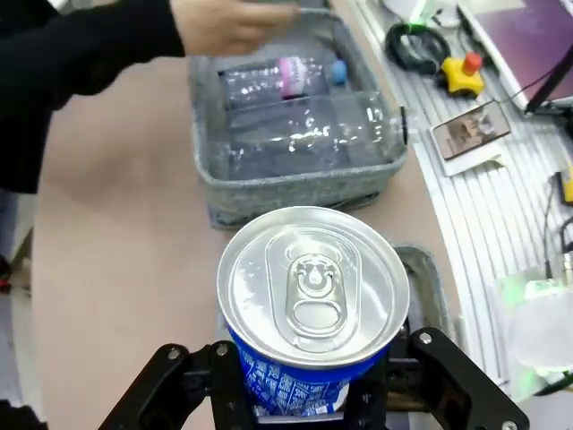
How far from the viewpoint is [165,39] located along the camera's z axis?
0.26 meters

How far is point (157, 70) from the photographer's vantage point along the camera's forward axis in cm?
48.9

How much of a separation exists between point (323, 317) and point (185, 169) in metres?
0.38

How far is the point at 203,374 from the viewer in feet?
0.35

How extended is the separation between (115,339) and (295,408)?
358 millimetres

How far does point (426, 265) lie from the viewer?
12.41 inches

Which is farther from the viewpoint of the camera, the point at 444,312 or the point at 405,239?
the point at 405,239

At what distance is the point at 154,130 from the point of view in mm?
448

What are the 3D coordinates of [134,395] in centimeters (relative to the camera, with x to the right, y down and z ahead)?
(-4.9, 5.6, 8.5)

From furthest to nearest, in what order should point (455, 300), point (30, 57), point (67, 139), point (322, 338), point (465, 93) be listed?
point (465, 93), point (67, 139), point (455, 300), point (30, 57), point (322, 338)

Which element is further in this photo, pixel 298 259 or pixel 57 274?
pixel 57 274

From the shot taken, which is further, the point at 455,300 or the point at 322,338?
the point at 455,300

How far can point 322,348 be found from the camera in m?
0.08

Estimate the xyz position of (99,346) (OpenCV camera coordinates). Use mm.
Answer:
(-244, 163, 350)

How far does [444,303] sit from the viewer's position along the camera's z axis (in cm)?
29.0

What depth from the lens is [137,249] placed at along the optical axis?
0.39m

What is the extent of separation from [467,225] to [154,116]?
563mm

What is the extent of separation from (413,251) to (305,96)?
0.896ft

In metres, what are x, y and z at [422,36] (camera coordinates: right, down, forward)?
(0.324, -0.444, 0.650)

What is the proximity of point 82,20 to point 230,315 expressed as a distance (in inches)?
12.80

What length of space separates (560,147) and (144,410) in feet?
2.92

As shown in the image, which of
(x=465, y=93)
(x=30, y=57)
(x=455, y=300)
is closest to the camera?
(x=30, y=57)

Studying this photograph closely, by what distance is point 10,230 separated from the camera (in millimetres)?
1313
